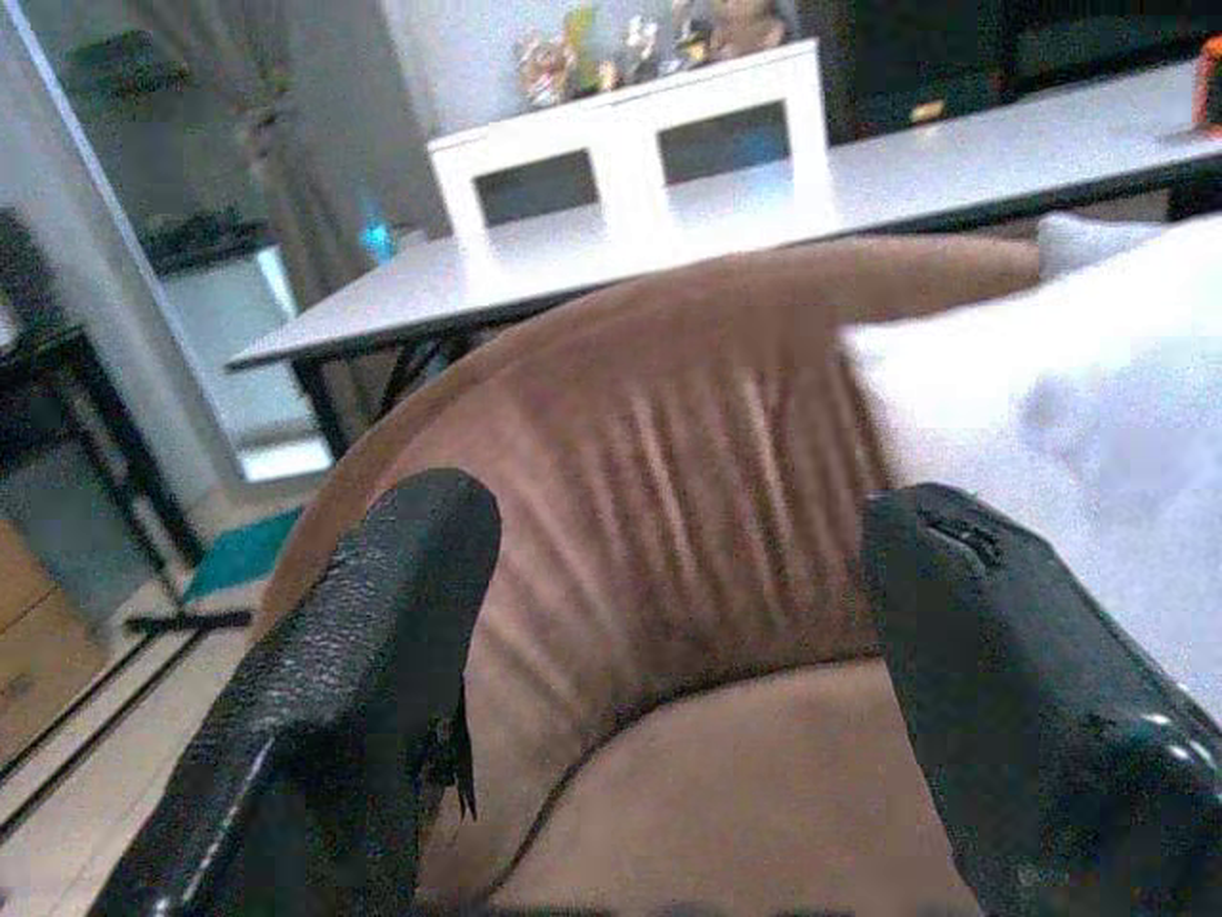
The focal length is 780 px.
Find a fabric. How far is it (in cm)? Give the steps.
Location: (669, 440)
Edge pixels: (562, 308), (786, 666)
Span in pixels = √((786 − 562)² + (666 − 308)²) = 422 px
Real span ≈ 40.3 cm
Distance = focal length × real span / span in pixels = 780 × 40.3 / 422 = 74.5 cm
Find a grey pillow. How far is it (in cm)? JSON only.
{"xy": [1075, 243], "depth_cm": 52.5}
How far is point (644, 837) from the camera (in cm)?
60.0
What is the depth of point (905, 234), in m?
0.807
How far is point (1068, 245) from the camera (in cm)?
53.3
